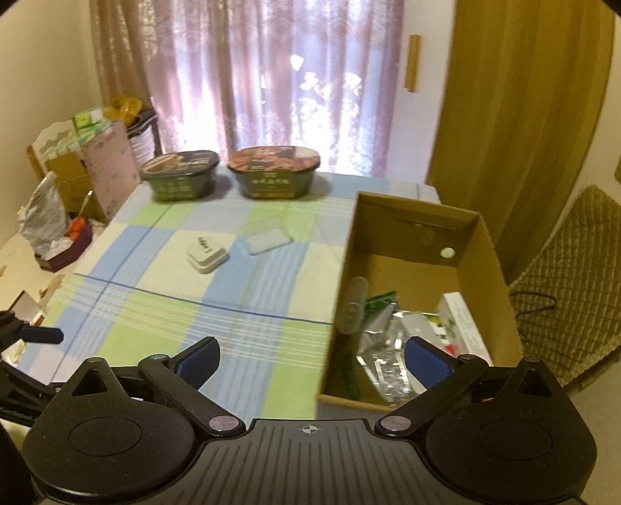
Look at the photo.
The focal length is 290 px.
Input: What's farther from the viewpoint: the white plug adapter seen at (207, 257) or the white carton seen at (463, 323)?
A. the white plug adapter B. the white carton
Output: A
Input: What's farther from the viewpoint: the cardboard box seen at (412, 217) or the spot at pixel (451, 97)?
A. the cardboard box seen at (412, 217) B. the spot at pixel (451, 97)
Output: B
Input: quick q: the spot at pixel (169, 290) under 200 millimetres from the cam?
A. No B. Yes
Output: A
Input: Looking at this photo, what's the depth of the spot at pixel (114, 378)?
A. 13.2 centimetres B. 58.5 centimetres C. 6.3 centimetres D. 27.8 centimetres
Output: C
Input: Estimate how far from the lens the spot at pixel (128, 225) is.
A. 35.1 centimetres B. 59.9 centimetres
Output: B
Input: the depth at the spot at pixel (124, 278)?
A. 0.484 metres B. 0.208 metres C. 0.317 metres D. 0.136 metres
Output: A
